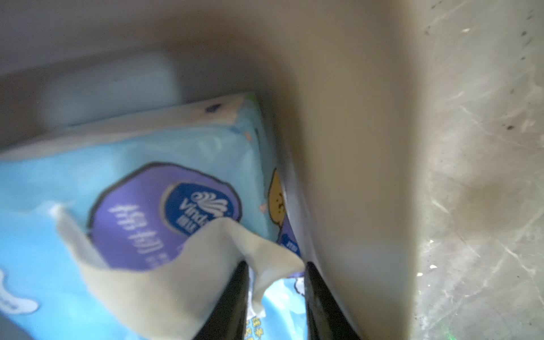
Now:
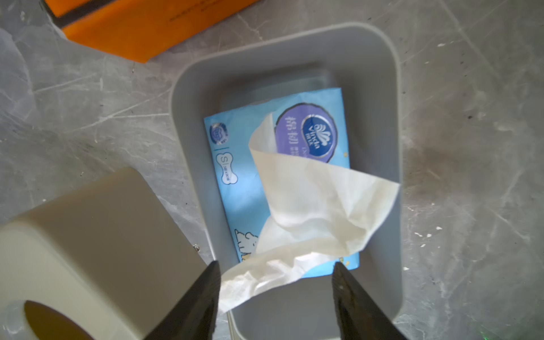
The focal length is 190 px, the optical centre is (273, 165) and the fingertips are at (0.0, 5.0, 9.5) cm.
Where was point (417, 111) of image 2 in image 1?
[433, 116]
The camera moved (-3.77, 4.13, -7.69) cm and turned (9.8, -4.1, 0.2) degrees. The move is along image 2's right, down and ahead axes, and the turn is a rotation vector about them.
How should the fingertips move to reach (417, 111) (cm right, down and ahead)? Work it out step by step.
In image 1: (433, 116)
Lens distortion: small
Corrected for the turn = (433, 116) rotated by (-9.8, 4.1, -0.2) degrees = (452, 147)
Shift in y = 147 − 111 = 36 px
Pixels from centre = 147 − 165 = -18 px
Depth = (focal length × move down − pixels from centre × move ahead) / shift = (190 × 4.13 − (-18) × (-7.69)) / 36 = (784.7 − 138.42) / 36 = 646.28 / 36 = 18.0 cm
Right of the camera ≈ 13.7 cm
Down from the camera ≈ -4.8 cm
From the fingertips = (right, down, depth) − fingertips = (13.7, -4.8, 18.0) − (0.0, 5.0, 9.5) = (13.7, -9.8, 8.5) cm
Between the fingers? no
